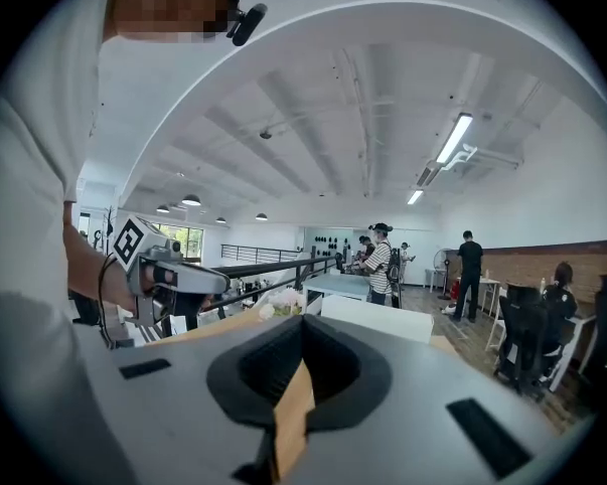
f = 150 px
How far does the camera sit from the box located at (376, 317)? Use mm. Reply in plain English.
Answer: The range from the camera to the box located at (376, 317) is 294 mm.
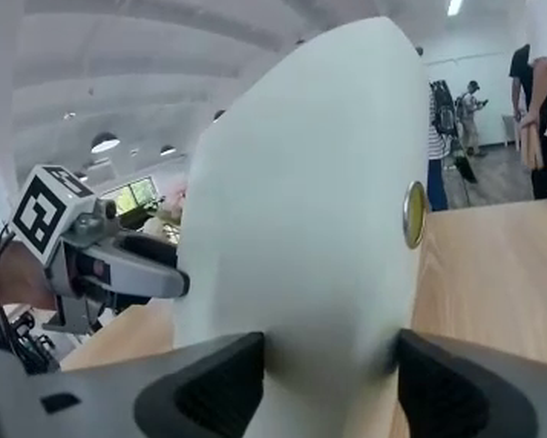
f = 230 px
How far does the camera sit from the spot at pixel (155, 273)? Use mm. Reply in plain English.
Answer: The range from the camera to the spot at pixel (155, 273) is 199 mm.
